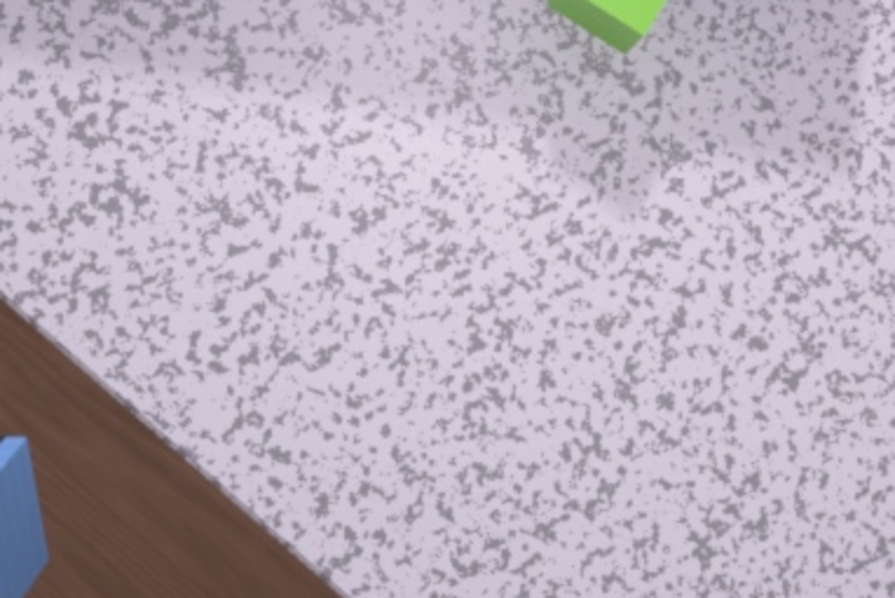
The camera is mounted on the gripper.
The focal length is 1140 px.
- From this vantage point, how far off is the point at x=205, y=99? In millimeters, please. Return JSON.
- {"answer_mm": 350}
- Is it a move to the right to line the TCP up with the point at x=373, y=573? Return JSON.
- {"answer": false}
- The point at x=205, y=99, left or right of the fingertips, and how much? In millimeters, please. Return JSON. Count left as positive.
- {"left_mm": 119}
- Looking down the gripper's axis, how far ahead of the tips is the point at x=373, y=573? In millimeters, please. Return JSON.
- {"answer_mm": 195}
